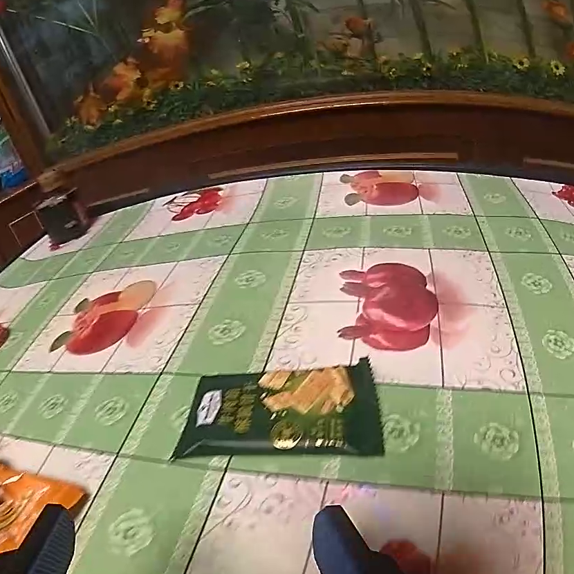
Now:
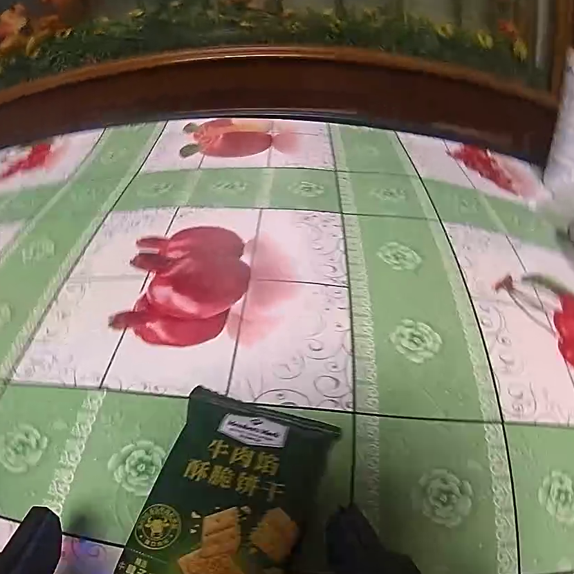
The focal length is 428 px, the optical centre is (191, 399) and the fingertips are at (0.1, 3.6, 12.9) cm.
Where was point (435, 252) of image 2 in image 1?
[560, 279]
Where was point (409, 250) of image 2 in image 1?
[542, 278]
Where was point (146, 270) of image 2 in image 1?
[356, 295]
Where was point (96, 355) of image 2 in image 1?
[336, 357]
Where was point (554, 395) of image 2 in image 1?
out of view
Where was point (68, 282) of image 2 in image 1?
[290, 304]
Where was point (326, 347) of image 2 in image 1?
[501, 350]
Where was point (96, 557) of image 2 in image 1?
[374, 497]
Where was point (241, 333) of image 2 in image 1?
[442, 341]
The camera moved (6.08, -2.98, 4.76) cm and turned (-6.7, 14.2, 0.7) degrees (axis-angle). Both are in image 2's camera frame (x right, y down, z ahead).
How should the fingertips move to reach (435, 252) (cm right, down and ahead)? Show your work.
Match in image 1: (560, 279)
Lens distortion: too large to triangulate
Depth by eye: about 18.6 cm
Right of the camera: about 12.7 cm
Down from the camera: about -7.6 cm
From the fingertips = (right, down, depth) - fingertips = (12.7, -7.6, 18.6) - (0.1, 3.6, 12.9) = (12.6, -11.2, 5.7) cm
If I closed now, would that point be between the fingertips? no
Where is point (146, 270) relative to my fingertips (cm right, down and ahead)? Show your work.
Match in image 1: (356, 295)
Lens distortion: too large to triangulate
Depth by eye: about 20.3 cm
Right of the camera: about -2.2 cm
Down from the camera: about -6.4 cm
From the fingertips = (right, down, depth) - fingertips = (-2.2, -6.4, 20.3) - (0.1, 3.6, 12.9) = (-2.3, -10.0, 7.4) cm
If I closed now, would that point be between the fingertips? no
